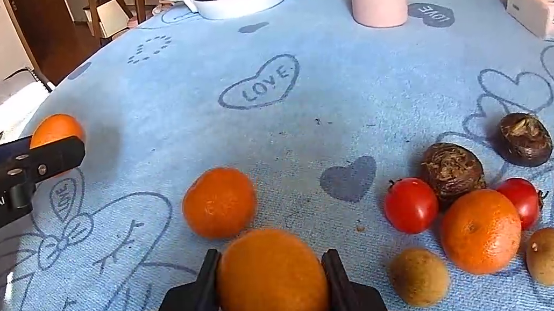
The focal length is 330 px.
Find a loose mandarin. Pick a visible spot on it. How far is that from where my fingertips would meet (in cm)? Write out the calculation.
Where the fingertips would meet: pixel (272, 268), depth ≈ 12.9 cm
Loose mandarin: pixel (220, 202), depth ≈ 16.0 cm
Ahead = object depth − fingertip depth = 16.0 − 12.9 = 3.1 cm
Right of the fingertips ≈ -2.5 cm
Down from the fingertips ≈ -2.4 cm
Total distance = √(ahead² + right² + down²) = √(3.1² + (-2.5)² + (-2.4)²) = 4.6 cm
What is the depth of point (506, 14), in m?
0.31
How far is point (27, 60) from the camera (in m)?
2.70
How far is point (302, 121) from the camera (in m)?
0.23
